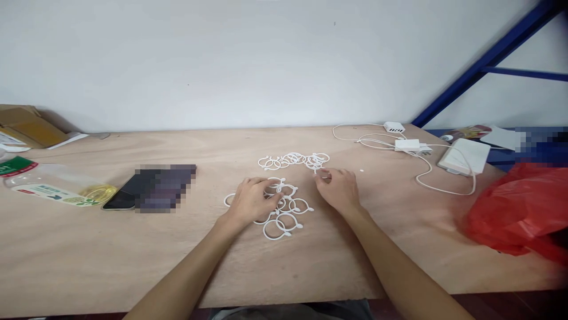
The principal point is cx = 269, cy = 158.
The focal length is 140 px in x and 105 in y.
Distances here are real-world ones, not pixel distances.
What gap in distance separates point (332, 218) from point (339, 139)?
376 millimetres

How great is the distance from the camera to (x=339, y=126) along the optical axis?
595 mm

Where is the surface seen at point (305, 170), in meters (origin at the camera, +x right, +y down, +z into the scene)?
(0.105, 0.046, 0.395)

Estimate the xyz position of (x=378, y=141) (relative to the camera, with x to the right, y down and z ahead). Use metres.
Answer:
(0.403, -0.085, 0.506)

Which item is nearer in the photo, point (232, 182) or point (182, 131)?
point (232, 182)

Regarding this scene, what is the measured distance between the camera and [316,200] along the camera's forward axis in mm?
323

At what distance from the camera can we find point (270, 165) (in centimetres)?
40.6

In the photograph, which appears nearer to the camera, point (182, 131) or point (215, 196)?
point (215, 196)

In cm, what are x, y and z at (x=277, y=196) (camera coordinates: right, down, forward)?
(1.7, 10.3, 28.1)

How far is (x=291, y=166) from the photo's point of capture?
0.406 m

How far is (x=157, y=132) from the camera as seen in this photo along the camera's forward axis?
22.15 inches

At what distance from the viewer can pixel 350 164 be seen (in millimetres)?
415

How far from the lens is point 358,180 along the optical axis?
369mm

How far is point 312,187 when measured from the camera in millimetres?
351

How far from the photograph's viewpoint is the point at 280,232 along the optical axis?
0.261 m

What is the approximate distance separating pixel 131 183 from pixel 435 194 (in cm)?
76.7

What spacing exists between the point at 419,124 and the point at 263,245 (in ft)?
2.784

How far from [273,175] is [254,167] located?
66mm

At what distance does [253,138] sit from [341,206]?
401 millimetres

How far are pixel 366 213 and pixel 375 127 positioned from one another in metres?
0.530
